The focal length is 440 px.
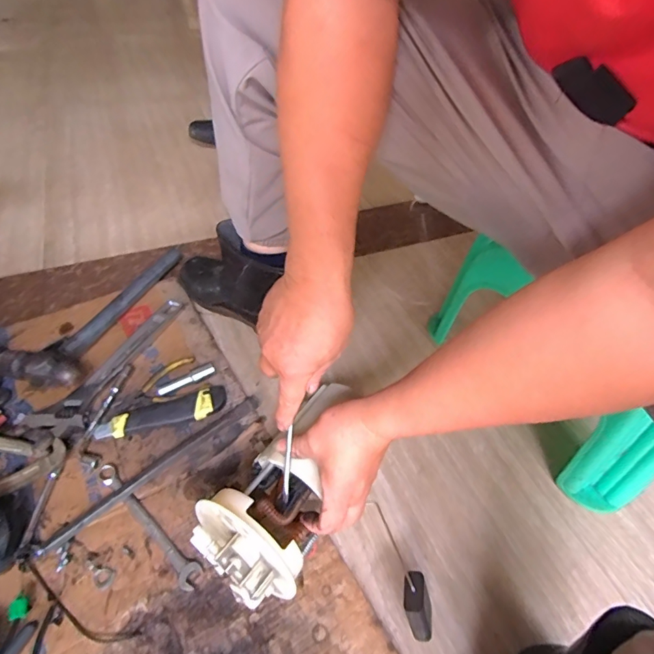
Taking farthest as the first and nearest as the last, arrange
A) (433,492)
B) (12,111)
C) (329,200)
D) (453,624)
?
(12,111)
(433,492)
(453,624)
(329,200)

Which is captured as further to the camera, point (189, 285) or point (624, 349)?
point (189, 285)

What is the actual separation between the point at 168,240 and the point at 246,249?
1.066ft

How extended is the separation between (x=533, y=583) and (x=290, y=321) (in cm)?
39.0

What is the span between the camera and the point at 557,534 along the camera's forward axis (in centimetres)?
50.2

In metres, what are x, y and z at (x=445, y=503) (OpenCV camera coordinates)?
(0.143, 0.213, 0.525)

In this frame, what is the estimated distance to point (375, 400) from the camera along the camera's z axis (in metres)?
0.374

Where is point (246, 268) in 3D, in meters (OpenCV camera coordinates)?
(-0.124, -0.090, 0.673)

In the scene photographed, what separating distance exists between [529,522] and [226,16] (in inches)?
24.17

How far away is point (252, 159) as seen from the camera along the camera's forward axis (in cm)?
46.6

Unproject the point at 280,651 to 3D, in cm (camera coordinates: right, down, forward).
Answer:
(-4.4, 30.6, 41.2)

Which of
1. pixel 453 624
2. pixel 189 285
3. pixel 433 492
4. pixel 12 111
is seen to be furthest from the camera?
pixel 12 111

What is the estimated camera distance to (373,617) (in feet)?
1.415

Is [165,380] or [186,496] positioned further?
[165,380]

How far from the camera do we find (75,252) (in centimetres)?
82.0

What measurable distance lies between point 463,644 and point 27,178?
3.896 feet

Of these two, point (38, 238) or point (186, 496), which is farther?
point (38, 238)

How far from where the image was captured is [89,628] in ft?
1.352

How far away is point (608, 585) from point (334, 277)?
0.450 meters

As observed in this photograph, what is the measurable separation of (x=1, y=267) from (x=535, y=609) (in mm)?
952

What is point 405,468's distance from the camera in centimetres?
54.7

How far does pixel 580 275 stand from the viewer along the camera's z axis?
0.247 metres

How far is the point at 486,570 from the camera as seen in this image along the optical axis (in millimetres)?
473
